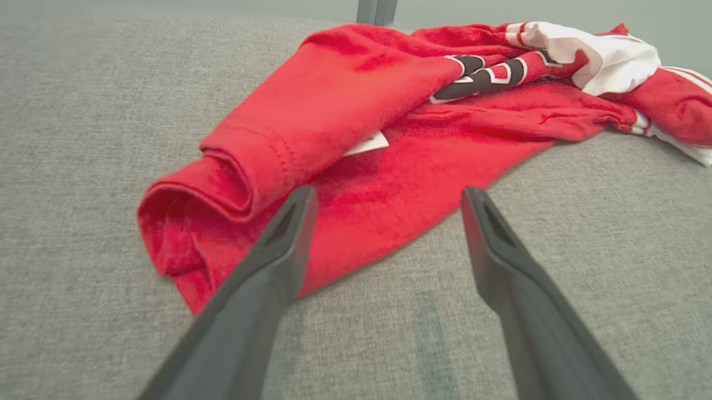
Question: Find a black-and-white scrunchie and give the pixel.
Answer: can't see any black-and-white scrunchie

Question: Any garment in view? Yes or no?
Answer: yes

